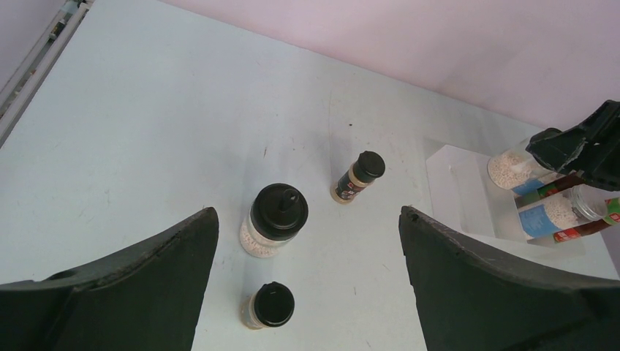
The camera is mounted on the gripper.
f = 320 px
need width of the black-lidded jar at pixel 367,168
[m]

A gripper closing on the black-lidded jar at pixel 367,168 needs an opening of about 0.034 m.

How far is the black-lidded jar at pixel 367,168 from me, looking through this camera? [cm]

The distance from the camera to the black-lidded jar at pixel 367,168 is 42.2 cm.

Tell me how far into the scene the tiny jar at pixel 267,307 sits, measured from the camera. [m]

In camera coordinates, the tiny jar at pixel 267,307 has a depth of 0.301 m.

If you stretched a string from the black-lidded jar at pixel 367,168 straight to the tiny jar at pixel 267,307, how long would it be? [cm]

From the black-lidded jar at pixel 367,168 to the tiny jar at pixel 267,307 it is 21.6 cm.

